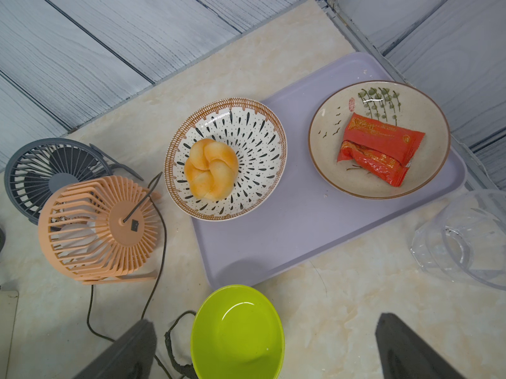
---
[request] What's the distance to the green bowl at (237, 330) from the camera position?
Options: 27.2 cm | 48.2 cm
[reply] 27.2 cm
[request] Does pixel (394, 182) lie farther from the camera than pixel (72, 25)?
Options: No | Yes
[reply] No
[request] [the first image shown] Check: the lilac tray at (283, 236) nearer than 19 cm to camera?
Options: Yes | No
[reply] No
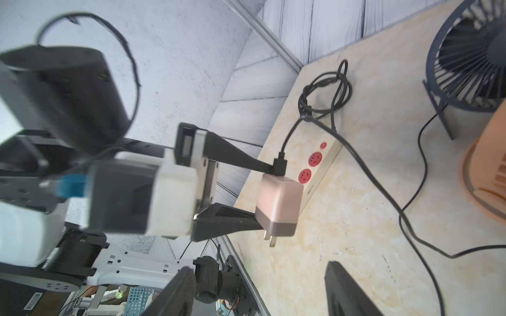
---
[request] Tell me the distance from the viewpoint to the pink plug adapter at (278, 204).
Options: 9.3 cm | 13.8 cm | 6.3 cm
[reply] 13.8 cm
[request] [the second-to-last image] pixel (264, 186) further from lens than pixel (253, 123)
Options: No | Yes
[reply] No
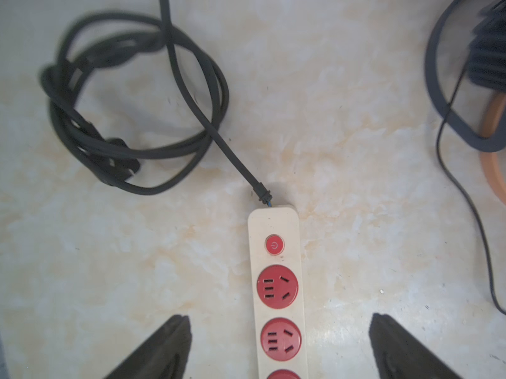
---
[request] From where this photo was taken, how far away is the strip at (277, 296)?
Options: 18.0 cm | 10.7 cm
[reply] 18.0 cm
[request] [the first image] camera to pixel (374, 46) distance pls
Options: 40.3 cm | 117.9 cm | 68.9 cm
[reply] 40.3 cm
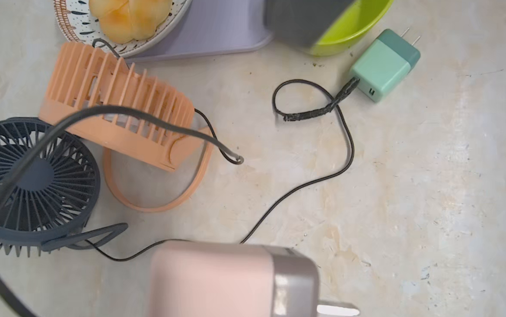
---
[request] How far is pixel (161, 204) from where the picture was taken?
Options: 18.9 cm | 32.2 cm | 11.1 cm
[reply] 32.2 cm
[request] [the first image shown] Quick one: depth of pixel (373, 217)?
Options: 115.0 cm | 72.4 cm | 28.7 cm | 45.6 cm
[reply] 28.7 cm
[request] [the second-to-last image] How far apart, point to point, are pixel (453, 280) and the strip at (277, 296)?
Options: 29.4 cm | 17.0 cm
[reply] 17.0 cm
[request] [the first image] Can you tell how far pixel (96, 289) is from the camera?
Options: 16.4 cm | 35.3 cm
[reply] 35.3 cm
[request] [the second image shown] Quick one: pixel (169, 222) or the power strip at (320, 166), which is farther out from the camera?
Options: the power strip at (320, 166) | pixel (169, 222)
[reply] the power strip at (320, 166)
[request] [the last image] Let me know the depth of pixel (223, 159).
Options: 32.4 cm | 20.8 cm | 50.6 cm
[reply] 32.4 cm
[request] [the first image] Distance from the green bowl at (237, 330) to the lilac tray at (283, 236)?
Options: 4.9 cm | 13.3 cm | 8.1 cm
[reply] 13.3 cm
